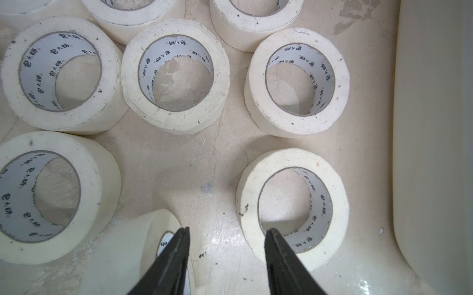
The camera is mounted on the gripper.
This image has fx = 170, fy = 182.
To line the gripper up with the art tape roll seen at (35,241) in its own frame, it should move 17.9 cm left and 5.7 cm down.
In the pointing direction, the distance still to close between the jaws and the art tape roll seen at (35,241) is 3.5 cm.
